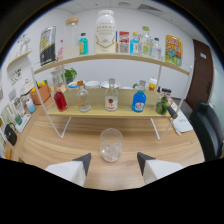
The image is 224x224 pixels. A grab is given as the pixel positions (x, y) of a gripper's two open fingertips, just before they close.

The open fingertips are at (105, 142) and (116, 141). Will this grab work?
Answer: No

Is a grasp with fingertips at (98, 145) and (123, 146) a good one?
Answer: Yes

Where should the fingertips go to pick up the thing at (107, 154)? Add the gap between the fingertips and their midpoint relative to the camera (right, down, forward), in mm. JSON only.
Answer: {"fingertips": [[97, 141], [124, 141]], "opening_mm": 81, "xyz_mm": [-2, 86, 246]}

